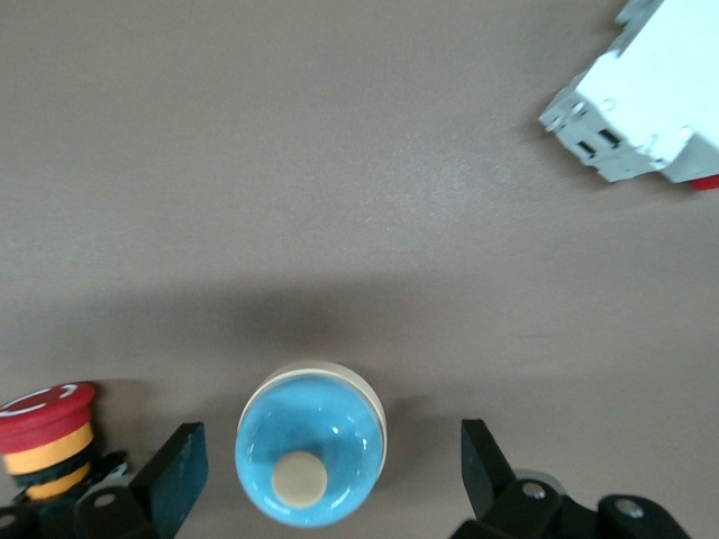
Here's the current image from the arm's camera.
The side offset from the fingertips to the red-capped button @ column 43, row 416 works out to 11.1 centimetres left.
